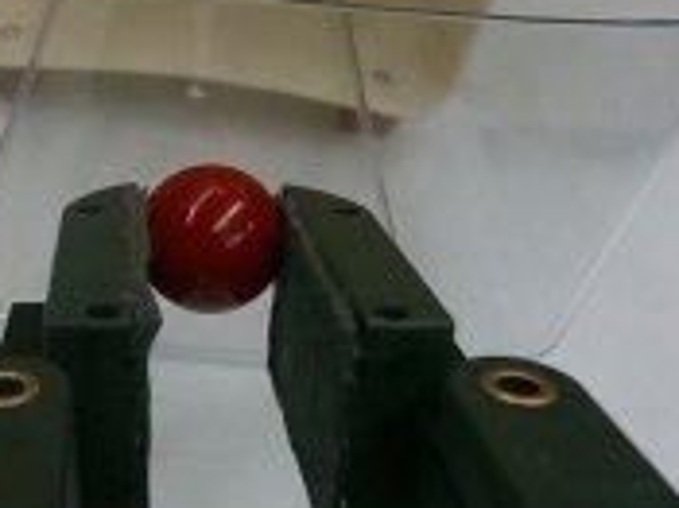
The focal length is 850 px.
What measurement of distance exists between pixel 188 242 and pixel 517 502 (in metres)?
0.051

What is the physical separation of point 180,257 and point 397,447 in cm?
3.5

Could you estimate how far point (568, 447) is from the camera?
0.072 m

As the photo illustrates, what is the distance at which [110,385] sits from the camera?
7.5cm

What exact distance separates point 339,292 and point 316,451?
0.059ft

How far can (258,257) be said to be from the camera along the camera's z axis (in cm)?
10.4

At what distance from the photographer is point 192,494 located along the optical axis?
0.148 metres

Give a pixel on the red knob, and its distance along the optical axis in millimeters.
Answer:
[215, 234], 101 millimeters

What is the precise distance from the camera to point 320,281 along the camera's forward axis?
0.299ft

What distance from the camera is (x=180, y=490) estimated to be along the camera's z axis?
0.487 ft

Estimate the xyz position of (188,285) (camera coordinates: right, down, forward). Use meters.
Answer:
(-0.019, 0.004, 0.102)

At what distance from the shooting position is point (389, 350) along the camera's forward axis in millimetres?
81

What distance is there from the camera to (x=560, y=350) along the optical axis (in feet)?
0.641

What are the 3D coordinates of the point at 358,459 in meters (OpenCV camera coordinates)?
(0.002, 0.020, 0.084)
